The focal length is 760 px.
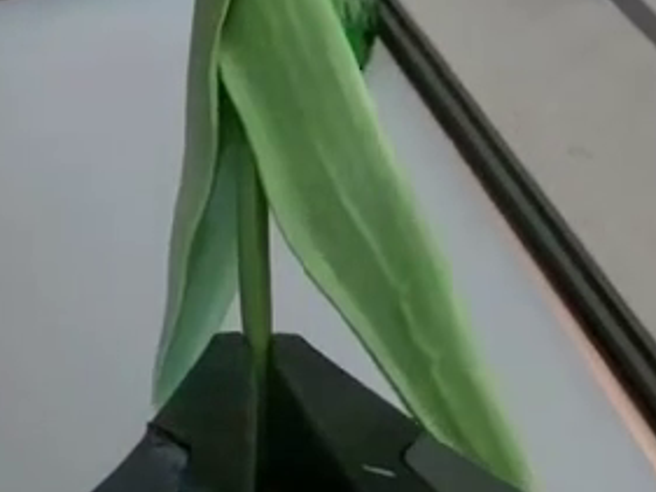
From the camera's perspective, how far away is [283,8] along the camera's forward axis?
109mm

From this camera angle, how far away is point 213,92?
111 millimetres

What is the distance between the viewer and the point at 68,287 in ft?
1.395

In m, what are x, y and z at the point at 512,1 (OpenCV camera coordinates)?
(0.435, -0.598, 1.926)

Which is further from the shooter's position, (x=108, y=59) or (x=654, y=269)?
(x=654, y=269)

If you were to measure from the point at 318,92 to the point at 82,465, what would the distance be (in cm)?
32.3

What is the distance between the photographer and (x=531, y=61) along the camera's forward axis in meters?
1.810

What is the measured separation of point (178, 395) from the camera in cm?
8.1

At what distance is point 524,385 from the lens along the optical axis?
1.418 ft

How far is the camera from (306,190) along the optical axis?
0.112m

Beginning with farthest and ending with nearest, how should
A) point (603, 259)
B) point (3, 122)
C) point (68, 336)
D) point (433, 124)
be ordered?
point (603, 259), point (433, 124), point (3, 122), point (68, 336)

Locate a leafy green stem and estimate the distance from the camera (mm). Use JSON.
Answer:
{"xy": [248, 159], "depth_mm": 115}

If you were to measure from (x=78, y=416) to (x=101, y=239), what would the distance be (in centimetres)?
11.2

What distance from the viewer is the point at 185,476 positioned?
0.209 feet

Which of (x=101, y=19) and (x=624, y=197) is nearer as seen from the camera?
(x=101, y=19)

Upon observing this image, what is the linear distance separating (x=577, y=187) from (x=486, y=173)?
1185 millimetres

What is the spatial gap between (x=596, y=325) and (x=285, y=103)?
370 millimetres

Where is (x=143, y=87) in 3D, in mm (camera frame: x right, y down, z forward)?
(-130, -111, 511)
